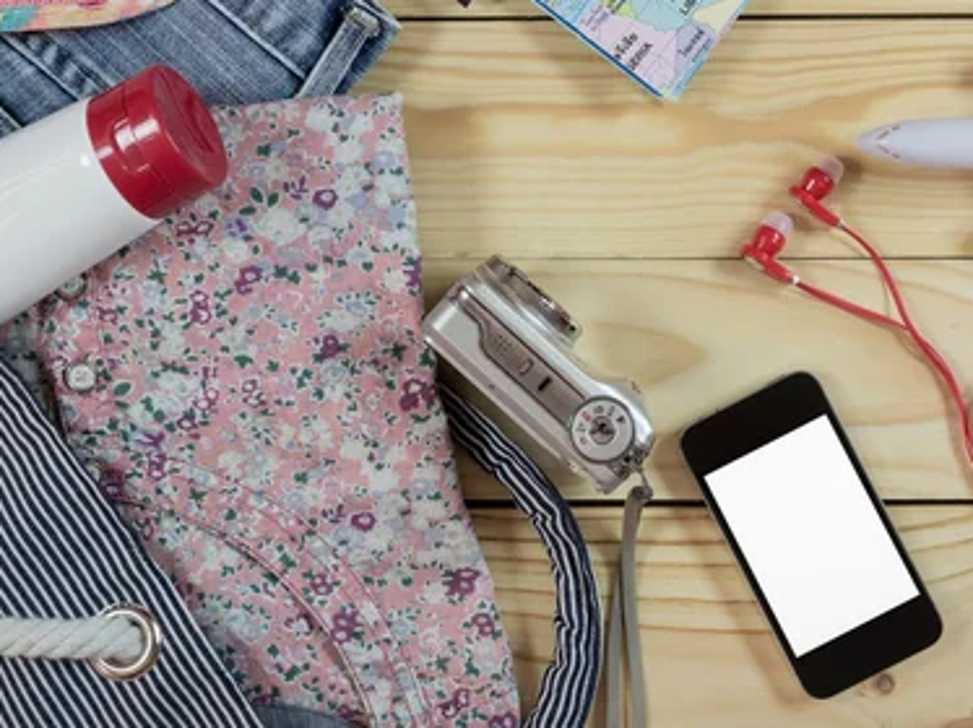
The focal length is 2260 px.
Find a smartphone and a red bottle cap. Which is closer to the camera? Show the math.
Smartphone: pixel (810, 536), depth ≈ 85.1 cm
Red bottle cap: pixel (157, 141), depth ≈ 74.2 cm
Comparison: 74.2 < 85.1
Closer to the camera: red bottle cap
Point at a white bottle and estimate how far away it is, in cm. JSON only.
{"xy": [63, 193], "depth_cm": 74.9}
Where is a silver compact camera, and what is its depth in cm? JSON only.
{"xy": [539, 373], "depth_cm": 79.3}
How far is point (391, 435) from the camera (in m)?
0.810
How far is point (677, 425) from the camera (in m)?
0.857
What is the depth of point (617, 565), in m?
0.855
